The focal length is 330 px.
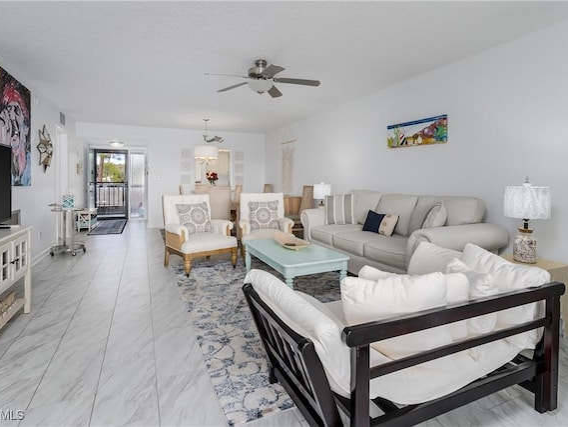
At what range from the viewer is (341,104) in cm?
570

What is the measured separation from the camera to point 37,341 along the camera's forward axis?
7.51 feet

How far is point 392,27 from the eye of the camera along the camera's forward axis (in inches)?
111

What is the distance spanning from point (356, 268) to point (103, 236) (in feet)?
17.4

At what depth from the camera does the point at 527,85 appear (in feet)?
10.2

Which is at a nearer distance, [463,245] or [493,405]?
[493,405]

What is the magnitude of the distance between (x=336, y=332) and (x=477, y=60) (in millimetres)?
3640

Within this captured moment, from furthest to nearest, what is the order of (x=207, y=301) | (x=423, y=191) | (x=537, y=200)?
(x=423, y=191)
(x=207, y=301)
(x=537, y=200)

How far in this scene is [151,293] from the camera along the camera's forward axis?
333cm

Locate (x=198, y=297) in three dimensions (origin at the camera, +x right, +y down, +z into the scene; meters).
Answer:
(-0.85, 0.83, 3.23)

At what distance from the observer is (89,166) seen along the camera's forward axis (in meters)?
9.20

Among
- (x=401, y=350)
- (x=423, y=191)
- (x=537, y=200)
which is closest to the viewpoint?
(x=401, y=350)

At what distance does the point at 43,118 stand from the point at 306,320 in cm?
549

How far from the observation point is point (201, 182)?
8867mm

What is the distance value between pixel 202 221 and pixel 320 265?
2132 millimetres

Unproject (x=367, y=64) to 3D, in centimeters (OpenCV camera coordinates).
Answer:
(94, -167, 374)

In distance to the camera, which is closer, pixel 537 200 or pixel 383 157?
pixel 537 200

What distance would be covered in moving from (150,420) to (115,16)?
2.81 m

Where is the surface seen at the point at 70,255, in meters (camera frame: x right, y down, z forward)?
(-3.20, 0.63, 4.85)

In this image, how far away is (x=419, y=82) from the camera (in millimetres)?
4228

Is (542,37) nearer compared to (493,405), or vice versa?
(493,405)

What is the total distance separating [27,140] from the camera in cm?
398

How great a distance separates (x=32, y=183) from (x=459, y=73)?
542 centimetres
